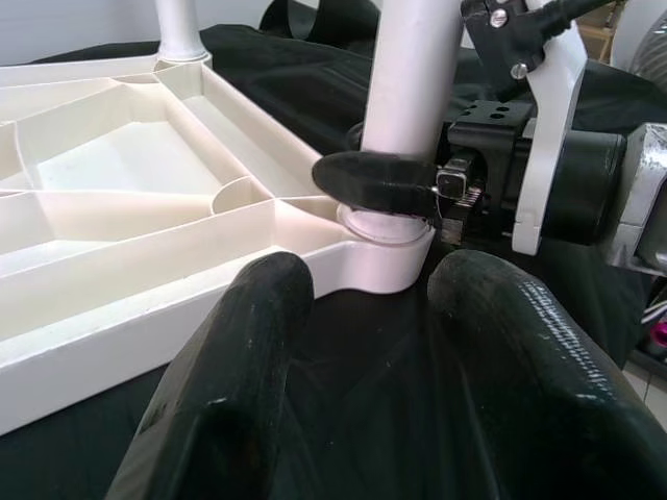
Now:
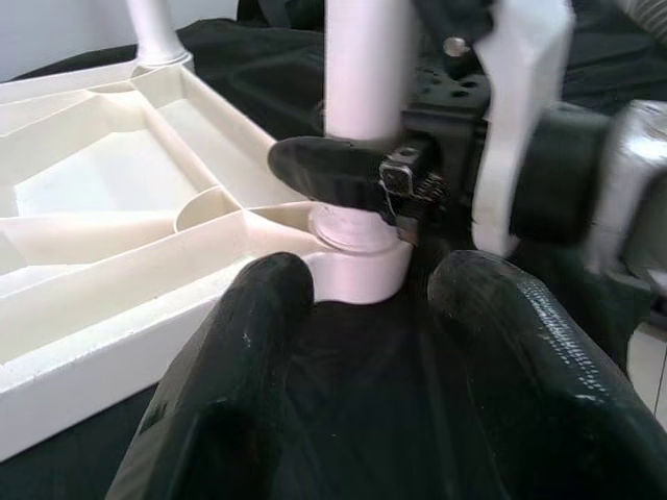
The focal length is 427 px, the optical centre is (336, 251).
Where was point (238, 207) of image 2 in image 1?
[269, 196]
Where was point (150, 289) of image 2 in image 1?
[182, 266]
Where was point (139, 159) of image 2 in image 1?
[161, 149]
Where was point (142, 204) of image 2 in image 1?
[166, 190]
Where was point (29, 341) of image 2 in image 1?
[64, 306]
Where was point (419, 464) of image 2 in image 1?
[432, 446]
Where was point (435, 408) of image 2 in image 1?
[446, 398]
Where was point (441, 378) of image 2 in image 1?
[451, 371]
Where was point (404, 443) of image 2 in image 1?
[418, 426]
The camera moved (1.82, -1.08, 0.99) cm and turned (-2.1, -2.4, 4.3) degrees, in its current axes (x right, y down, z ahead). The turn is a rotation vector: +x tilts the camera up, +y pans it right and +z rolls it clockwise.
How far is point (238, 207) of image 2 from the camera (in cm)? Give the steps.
Same point in image 1: (269, 196)
Lens distortion: small
Corrected for the turn = (269, 196) rotated by (2.1, 2.4, -4.3) degrees = (282, 185)
Disparity in x = 282 - 238 = 44 px
Pixels from centre = 282 - 336 = -54 px
Depth = (focal length * move right - pixels from centre * move ahead) / disparity = (427 * 1.82 - (-54) * 0.99) / 44 = (777.14 - (-53.46)) / 44 = 830.6 / 44 = 18.9 cm
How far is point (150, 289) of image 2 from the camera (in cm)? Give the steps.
Same point in image 1: (182, 266)
Lens distortion: small
Corrected for the turn = (182, 266) rotated by (2.1, 2.4, -4.3) degrees = (203, 261)
Disparity in x = 203 - 150 = 53 px
Pixels from centre = 203 - 336 = -133 px
Depth = (focal length * move right - pixels from centre * move ahead) / disparity = (427 * 1.82 - (-133) * 0.99) / 53 = (777.14 - (-131.67)) / 53 = 908.81 / 53 = 17.1 cm
